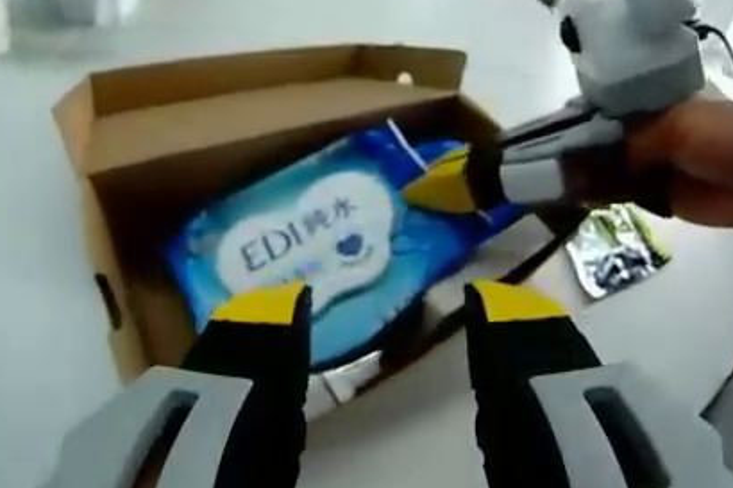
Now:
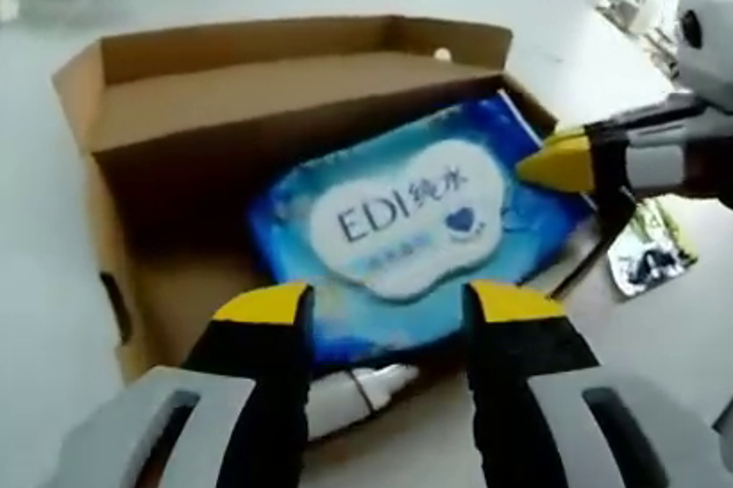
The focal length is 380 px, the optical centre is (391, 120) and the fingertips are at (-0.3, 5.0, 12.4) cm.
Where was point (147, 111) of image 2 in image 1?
[134, 139]
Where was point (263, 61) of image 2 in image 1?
[240, 92]
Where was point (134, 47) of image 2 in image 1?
[121, 81]
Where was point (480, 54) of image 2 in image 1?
[437, 77]
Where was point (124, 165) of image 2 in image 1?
[115, 185]
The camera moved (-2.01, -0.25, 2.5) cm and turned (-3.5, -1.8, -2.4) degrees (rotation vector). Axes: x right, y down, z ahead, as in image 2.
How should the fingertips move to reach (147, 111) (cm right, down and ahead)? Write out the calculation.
In image 1: (134, 139)
Lens distortion: too large to triangulate
Depth by eye ≈ 18.9 cm
Right of the camera ≈ -14.3 cm
Down from the camera ≈ -0.5 cm
From the fingertips = (right, down, depth) − fingertips = (-14.3, -0.5, 18.9) − (-0.3, 5.0, 12.4) = (-14.0, -5.5, 6.5) cm
If I closed now, would that point be between the fingertips? no
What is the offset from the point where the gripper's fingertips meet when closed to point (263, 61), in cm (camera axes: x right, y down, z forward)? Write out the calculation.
In image 1: (240, 92)
Lens distortion: too large to triangulate
Depth by eye ≈ 32.7 cm
Right of the camera ≈ -11.6 cm
Down from the camera ≈ -5.3 cm
From the fingertips = (right, down, depth) − fingertips = (-11.6, -5.3, 32.7) − (-0.3, 5.0, 12.4) = (-11.3, -10.3, 20.3) cm
If I closed now, would that point be between the fingertips? no
